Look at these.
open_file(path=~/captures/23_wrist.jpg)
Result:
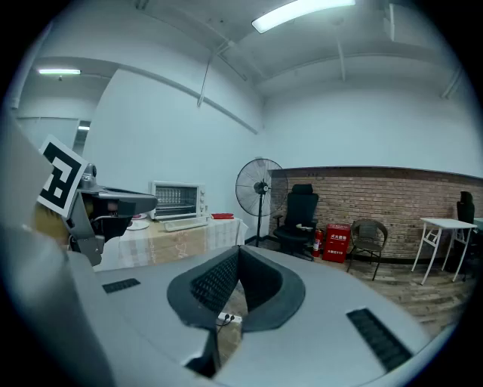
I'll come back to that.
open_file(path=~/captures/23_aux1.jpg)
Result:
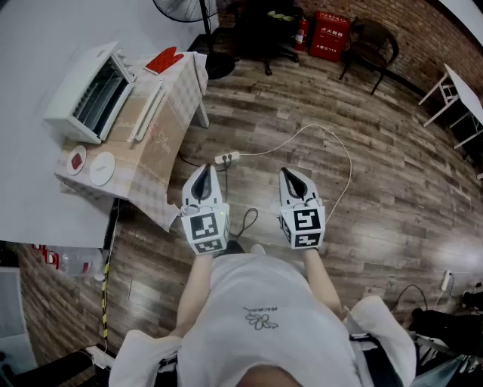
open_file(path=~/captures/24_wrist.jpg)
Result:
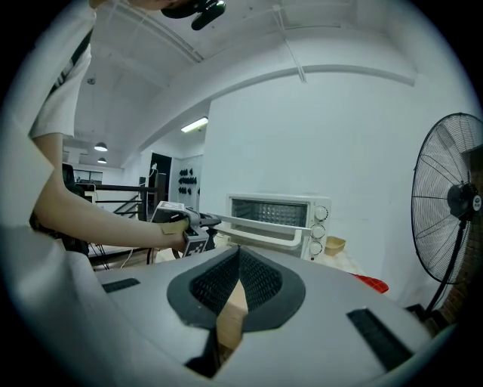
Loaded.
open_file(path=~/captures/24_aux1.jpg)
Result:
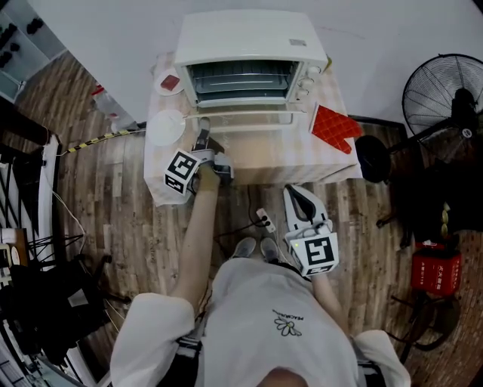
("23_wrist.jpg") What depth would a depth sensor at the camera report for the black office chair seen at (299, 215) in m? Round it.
1.7 meters
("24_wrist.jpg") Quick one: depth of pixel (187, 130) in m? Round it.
3.3 meters
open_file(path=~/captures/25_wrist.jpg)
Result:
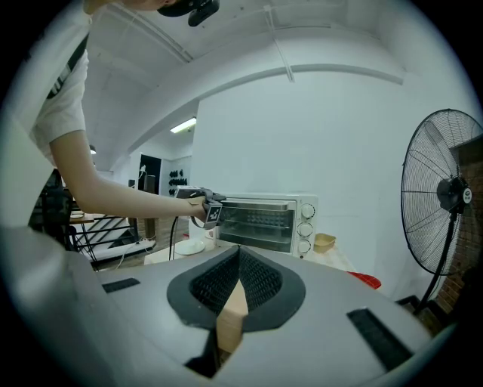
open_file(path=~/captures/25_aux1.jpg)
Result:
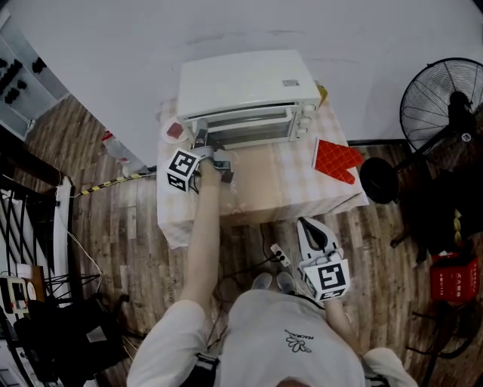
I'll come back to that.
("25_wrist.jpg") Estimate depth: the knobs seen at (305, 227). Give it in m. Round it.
0.3 meters
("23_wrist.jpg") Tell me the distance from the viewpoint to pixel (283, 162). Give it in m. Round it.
1.9 meters
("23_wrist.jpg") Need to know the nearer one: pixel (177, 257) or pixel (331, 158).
pixel (177, 257)
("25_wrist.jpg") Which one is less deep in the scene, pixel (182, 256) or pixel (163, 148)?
pixel (182, 256)
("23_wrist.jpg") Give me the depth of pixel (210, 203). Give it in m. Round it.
1.4 meters
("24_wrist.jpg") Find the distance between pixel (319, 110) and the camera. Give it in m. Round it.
0.6 meters
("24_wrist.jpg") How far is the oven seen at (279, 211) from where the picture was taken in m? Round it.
0.6 meters
